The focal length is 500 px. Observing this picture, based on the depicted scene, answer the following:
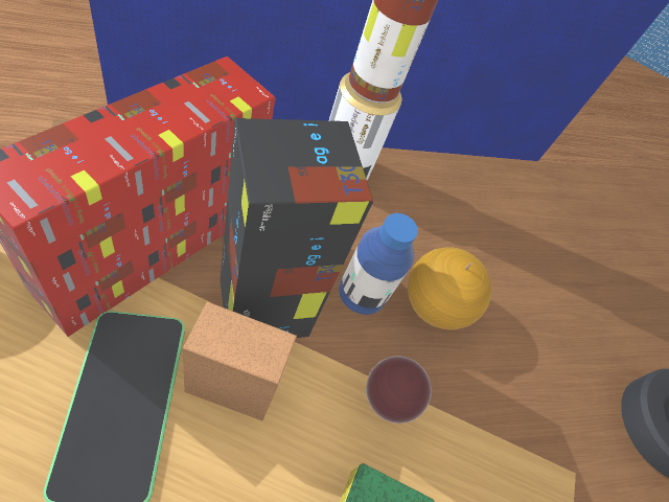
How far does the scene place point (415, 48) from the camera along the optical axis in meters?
0.45

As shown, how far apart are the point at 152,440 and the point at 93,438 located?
0.04 metres

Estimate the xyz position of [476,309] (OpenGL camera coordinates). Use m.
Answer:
(0.133, -0.054, -0.462)

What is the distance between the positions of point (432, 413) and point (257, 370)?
0.647ft

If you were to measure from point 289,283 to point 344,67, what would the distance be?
623 millimetres

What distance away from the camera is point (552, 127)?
1076 mm

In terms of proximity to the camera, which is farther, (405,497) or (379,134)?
(379,134)

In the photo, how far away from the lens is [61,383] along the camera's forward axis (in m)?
0.40

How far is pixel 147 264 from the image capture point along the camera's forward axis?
43.6 centimetres

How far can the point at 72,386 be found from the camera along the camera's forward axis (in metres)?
0.40

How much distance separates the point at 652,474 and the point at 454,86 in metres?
0.71

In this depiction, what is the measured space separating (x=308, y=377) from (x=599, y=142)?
200.9 cm

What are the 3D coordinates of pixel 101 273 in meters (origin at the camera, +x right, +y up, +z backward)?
(-0.183, -0.018, -0.392)

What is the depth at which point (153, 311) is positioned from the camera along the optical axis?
0.45m

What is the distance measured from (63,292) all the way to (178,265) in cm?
12.3

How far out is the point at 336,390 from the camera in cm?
44.9

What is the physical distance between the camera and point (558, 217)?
25.48 inches

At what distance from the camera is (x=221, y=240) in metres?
0.51

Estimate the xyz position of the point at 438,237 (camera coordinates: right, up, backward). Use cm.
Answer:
(12.2, 1.5, -57.9)
